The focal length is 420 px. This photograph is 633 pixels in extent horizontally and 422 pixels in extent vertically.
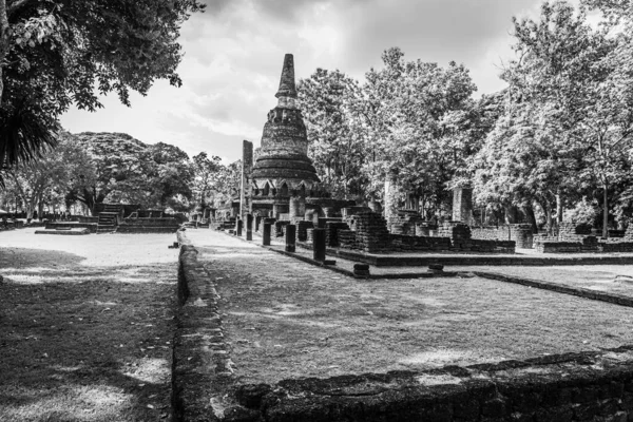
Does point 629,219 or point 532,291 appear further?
point 629,219

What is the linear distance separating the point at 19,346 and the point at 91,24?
18.4ft

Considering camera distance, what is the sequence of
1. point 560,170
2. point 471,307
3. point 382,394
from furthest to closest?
point 560,170 > point 471,307 > point 382,394

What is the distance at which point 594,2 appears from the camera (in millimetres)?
18281

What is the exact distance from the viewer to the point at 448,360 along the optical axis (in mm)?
3084

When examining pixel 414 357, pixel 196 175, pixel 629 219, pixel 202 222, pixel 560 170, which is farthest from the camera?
pixel 196 175

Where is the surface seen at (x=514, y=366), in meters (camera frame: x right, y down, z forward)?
(1.07, 0.84, 2.26)

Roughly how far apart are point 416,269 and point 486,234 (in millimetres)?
12599

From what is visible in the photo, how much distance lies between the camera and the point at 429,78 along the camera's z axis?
84.9 feet

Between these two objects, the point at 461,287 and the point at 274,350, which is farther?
the point at 461,287

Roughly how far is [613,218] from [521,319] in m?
24.5

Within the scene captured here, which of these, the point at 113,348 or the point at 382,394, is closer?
the point at 382,394

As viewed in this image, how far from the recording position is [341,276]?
7.43m

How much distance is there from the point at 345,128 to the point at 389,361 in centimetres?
3355

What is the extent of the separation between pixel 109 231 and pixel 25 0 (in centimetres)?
2146

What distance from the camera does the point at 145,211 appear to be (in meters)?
29.6

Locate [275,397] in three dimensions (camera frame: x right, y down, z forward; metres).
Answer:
(-0.17, 0.79, 1.77)

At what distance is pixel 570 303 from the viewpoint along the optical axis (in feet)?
18.2

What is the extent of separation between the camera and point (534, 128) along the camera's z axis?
1877 cm

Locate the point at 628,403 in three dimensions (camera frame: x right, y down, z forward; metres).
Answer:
(1.74, 1.07, 2.33)

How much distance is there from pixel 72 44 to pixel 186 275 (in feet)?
17.7

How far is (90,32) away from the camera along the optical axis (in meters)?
7.29

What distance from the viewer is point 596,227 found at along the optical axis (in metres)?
23.8
